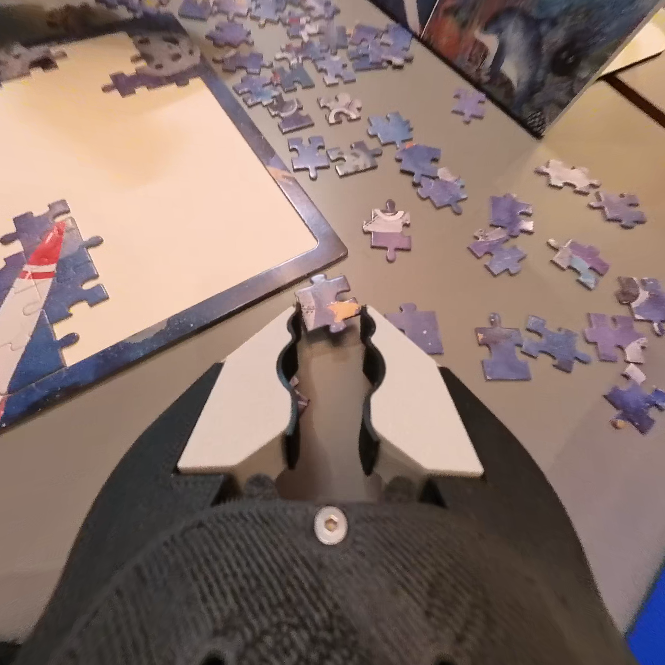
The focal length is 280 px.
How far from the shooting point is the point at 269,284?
170mm

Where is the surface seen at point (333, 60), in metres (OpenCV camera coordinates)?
(0.001, -0.242, 0.248)

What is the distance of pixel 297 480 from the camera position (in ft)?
0.447

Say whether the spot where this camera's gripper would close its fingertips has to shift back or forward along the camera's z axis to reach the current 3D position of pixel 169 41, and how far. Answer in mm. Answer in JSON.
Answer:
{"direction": "forward", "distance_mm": 89}

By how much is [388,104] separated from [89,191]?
9.28 inches

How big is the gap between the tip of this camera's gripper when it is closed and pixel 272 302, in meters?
0.040

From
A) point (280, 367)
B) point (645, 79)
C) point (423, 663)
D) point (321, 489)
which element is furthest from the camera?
point (645, 79)

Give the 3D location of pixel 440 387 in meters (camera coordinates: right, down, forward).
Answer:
(0.033, 0.017, 0.084)

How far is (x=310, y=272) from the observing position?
0.574ft

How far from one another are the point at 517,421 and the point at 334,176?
0.198 meters

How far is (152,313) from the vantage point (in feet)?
0.522

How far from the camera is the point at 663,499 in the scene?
144 millimetres

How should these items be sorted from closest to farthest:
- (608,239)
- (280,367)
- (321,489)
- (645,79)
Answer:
(280,367) < (321,489) < (608,239) < (645,79)

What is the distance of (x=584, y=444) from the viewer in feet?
0.495

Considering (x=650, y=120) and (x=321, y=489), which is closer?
(x=321, y=489)

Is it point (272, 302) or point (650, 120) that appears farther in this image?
point (650, 120)

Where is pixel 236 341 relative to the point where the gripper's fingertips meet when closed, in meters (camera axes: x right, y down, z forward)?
(-0.055, 0.020, 0.005)

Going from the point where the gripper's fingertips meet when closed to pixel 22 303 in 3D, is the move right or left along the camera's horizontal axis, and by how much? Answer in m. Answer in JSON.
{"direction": "left", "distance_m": 0.173}

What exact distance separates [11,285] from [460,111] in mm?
340

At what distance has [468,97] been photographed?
242 mm

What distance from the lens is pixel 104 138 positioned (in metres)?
0.200

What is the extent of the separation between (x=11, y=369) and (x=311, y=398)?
6.11 inches

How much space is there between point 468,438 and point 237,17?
1.302ft

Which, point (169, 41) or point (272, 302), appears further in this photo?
point (169, 41)

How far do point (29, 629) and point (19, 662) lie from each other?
0.128 metres

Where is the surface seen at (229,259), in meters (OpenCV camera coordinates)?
(-0.064, -0.046, 0.174)

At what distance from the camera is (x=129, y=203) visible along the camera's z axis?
0.601 ft
